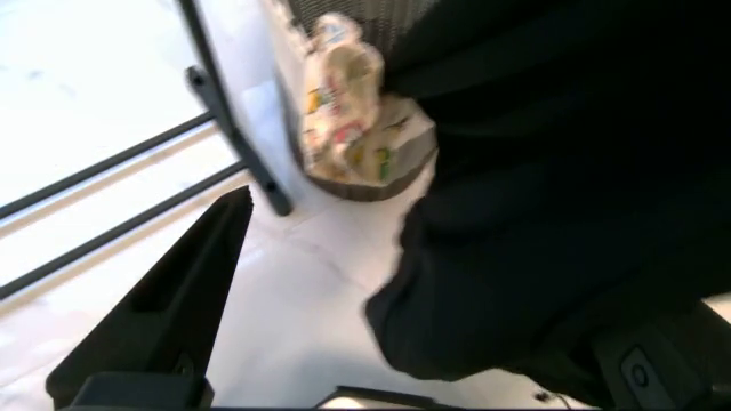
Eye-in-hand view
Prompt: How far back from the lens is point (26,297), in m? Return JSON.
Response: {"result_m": 0.621}

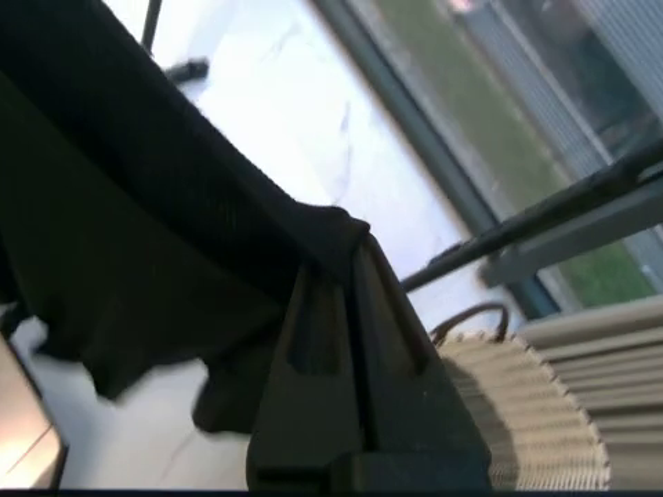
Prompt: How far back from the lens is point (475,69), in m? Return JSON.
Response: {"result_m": 1.304}

